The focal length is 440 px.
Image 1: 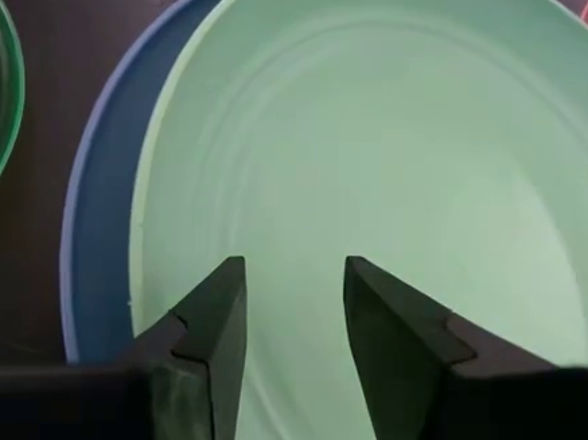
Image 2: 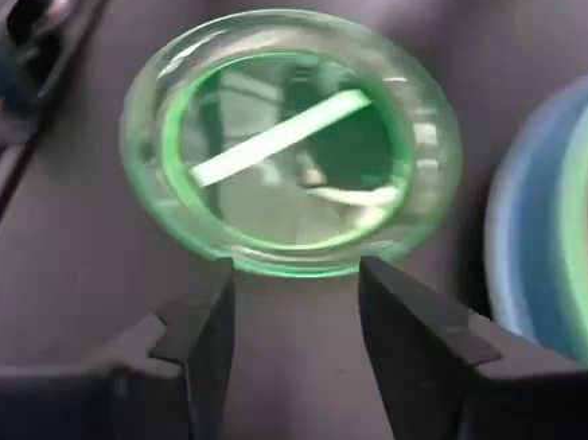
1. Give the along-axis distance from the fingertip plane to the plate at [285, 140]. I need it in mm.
130mm
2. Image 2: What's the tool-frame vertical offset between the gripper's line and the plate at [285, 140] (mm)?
11mm up
